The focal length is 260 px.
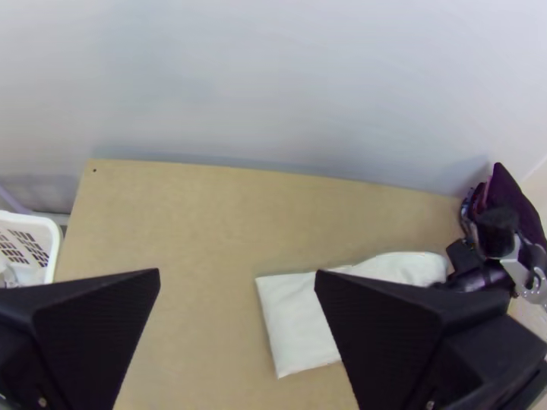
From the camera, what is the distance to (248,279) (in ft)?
1.278

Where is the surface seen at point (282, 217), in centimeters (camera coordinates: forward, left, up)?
(46.0, -1.7, -2.2)

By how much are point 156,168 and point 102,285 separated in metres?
0.429

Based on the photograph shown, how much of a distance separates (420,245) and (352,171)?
0.769ft

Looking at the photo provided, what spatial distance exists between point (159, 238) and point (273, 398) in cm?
30.6

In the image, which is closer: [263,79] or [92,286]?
[92,286]

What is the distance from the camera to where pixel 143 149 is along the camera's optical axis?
0.474 meters

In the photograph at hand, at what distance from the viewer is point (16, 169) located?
1.439 feet

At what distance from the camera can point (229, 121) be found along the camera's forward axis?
451mm

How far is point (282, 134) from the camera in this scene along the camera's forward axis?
1.613 feet

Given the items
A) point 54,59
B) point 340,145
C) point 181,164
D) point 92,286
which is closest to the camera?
point 92,286

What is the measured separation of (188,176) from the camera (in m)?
0.452

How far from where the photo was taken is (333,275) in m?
0.097

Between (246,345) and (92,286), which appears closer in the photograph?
(92,286)

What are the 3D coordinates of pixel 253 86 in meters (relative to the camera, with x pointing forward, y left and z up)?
(0.394, 0.028, 0.193)

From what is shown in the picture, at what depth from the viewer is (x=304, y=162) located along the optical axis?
559 millimetres

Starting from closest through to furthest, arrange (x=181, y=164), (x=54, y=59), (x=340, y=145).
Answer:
(x=54, y=59) → (x=181, y=164) → (x=340, y=145)

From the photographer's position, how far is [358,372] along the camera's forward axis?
2.87 inches

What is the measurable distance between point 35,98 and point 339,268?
2.101ft

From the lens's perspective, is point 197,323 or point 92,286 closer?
point 92,286

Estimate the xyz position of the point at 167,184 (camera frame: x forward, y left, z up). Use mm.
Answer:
(433, 185, 38)

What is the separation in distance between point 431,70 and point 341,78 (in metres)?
0.185

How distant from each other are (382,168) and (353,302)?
588mm
